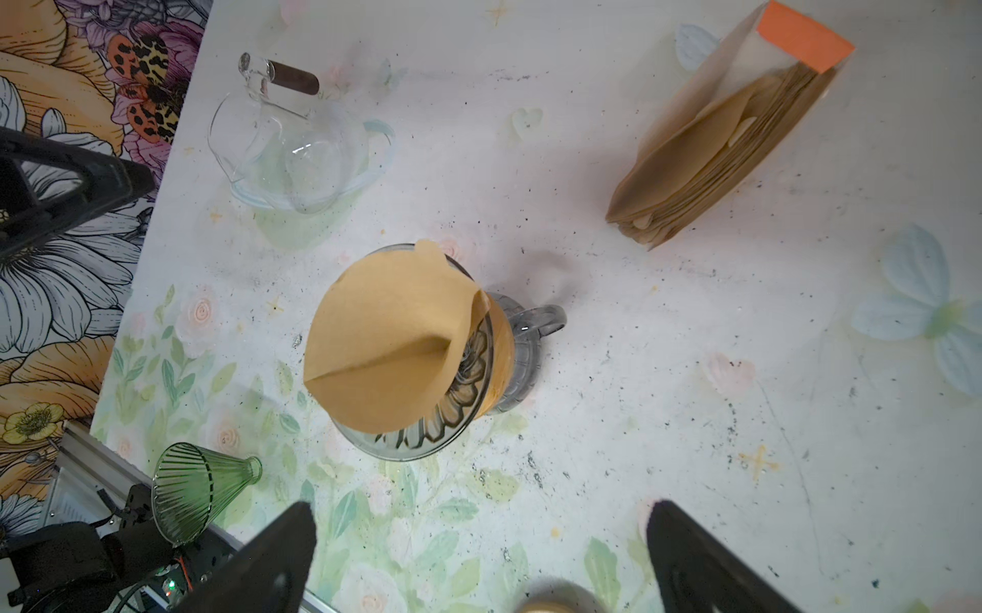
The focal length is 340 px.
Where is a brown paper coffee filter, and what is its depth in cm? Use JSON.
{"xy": [400, 311], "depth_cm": 21.3}
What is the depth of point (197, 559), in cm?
43.2
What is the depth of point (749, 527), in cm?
26.9
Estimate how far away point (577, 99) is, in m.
0.351
